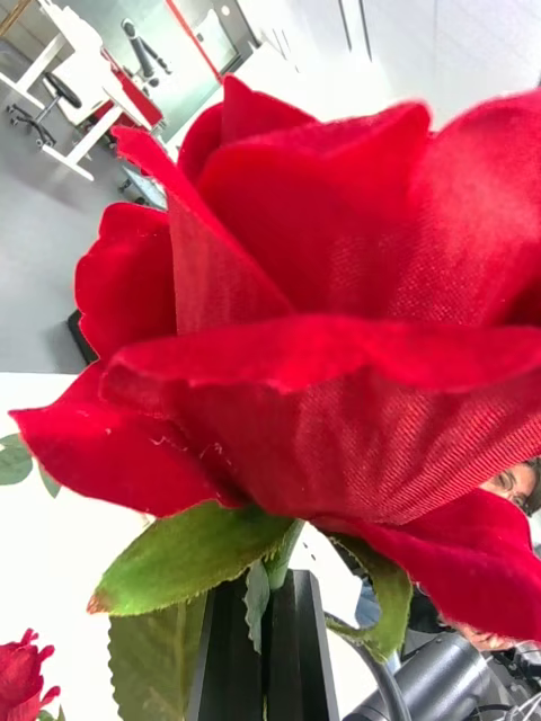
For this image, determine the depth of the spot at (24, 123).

402.4 cm.

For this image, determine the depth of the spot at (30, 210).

298.2 cm.

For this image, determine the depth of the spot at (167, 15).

520.0 cm.

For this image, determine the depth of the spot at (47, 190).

342.1 cm.

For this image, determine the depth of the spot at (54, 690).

38.7 cm.

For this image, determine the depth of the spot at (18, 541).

45.2 cm.

